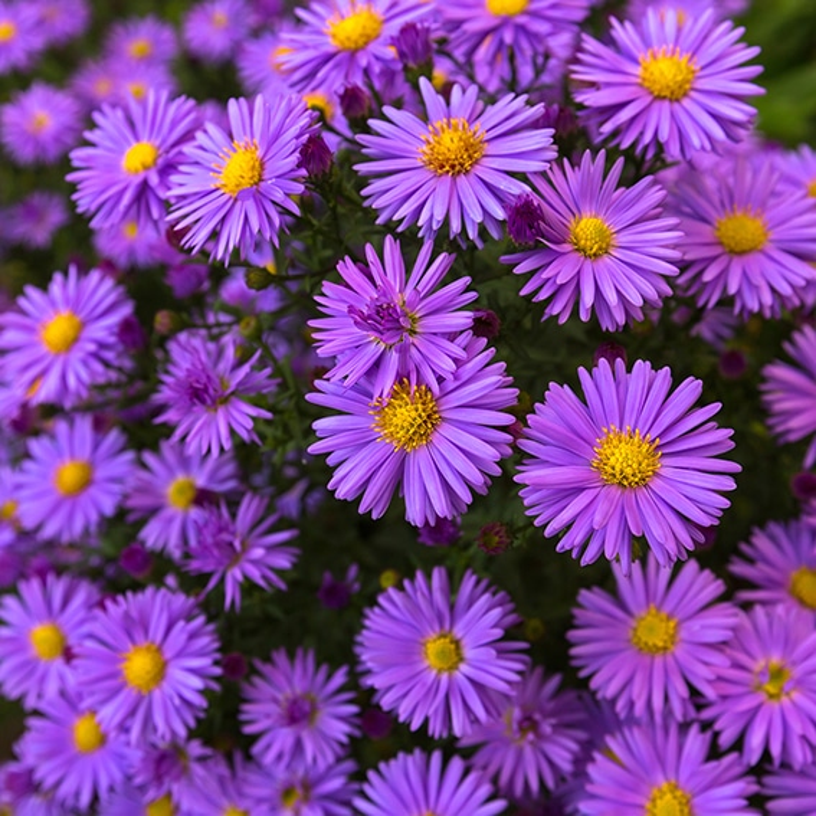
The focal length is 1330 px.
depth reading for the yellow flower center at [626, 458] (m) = 0.208
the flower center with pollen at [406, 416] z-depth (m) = 0.208
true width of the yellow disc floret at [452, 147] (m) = 0.011
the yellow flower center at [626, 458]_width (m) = 0.010
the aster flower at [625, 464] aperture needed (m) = 0.033
